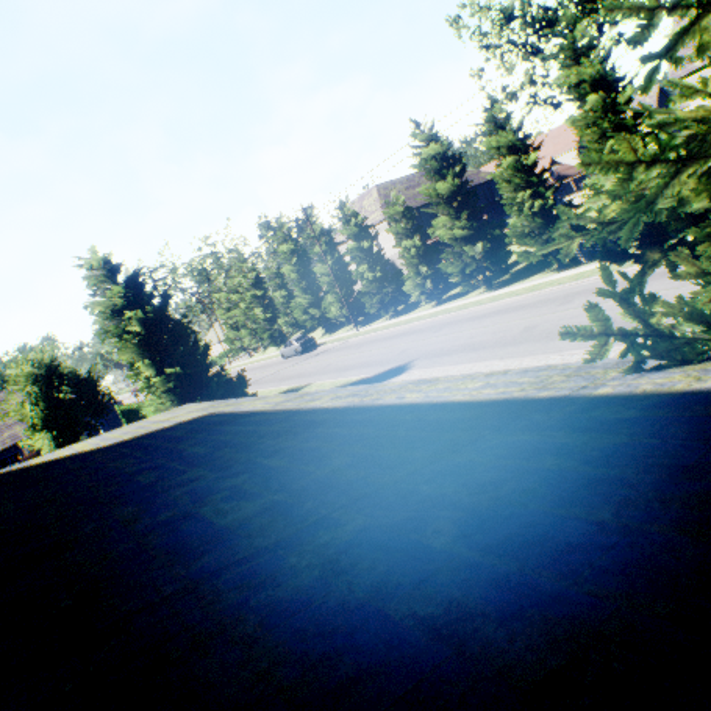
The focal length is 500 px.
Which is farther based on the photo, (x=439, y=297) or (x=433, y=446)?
(x=439, y=297)

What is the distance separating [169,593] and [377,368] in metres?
22.9

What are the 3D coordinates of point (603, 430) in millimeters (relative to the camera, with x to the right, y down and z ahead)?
(1295, 380, 2631)

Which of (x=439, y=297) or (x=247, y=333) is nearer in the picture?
(x=439, y=297)

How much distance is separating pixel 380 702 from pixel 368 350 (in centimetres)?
3008

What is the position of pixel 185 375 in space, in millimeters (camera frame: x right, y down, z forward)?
(-7216, 775, 21643)

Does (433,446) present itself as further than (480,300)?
No

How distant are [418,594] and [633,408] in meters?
1.92

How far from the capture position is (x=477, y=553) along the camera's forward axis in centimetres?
175

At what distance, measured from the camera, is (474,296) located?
33.8 m

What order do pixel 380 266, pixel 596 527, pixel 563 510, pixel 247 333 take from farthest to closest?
1. pixel 247 333
2. pixel 380 266
3. pixel 563 510
4. pixel 596 527

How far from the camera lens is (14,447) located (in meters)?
40.0

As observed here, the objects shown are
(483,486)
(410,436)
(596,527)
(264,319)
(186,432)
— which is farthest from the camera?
(264,319)

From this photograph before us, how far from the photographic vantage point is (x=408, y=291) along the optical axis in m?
38.0

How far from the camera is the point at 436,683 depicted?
1.22m

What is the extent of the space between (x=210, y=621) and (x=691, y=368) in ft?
10.9

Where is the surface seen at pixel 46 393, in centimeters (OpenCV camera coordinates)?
(-1481, 169, 2464)

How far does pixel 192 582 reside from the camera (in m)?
2.18

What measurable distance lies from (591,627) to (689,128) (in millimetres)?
3646

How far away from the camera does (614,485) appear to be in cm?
196

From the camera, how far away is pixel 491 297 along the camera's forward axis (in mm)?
29375

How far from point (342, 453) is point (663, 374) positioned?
2307mm

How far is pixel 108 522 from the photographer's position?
11.8ft
